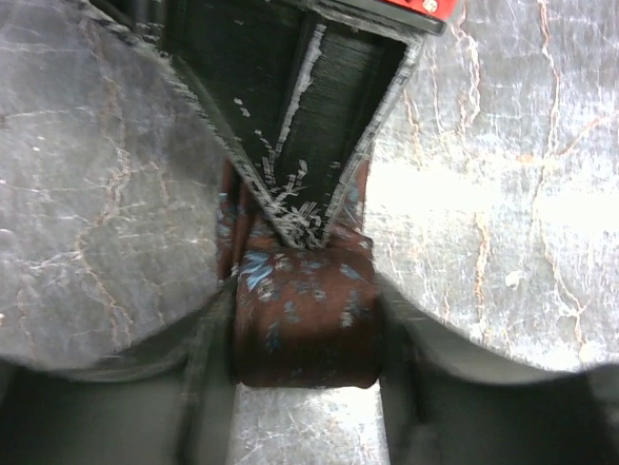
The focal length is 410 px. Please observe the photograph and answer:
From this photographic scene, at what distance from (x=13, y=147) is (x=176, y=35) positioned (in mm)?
91

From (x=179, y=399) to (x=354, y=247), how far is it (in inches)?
3.17

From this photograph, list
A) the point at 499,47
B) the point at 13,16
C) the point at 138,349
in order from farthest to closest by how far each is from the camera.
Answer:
the point at 499,47 > the point at 13,16 > the point at 138,349

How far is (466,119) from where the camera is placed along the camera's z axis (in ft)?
0.580

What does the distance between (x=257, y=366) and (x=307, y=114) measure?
7.1 centimetres

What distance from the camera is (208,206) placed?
159mm

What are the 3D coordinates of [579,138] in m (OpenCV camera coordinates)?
(0.124, -0.043, 0.186)

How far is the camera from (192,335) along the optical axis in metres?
0.091

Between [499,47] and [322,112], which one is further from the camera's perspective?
[499,47]

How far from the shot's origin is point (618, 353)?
187mm

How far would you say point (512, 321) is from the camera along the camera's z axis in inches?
7.04

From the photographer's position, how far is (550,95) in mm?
184

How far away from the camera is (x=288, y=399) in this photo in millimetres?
163

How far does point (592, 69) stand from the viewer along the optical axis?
18.8 cm

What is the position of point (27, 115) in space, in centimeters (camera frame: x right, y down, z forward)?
(-10.2, -4.2, 14.9)

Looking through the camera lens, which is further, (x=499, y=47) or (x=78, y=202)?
(x=499, y=47)

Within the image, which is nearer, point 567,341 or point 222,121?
point 222,121

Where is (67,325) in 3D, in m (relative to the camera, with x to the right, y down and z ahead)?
(-0.088, 0.034, 0.150)

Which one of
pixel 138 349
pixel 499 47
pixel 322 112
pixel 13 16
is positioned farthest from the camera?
pixel 499 47

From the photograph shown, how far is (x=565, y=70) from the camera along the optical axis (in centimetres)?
18.5

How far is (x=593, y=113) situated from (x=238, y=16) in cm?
17.2

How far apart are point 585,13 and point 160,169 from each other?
20.2cm
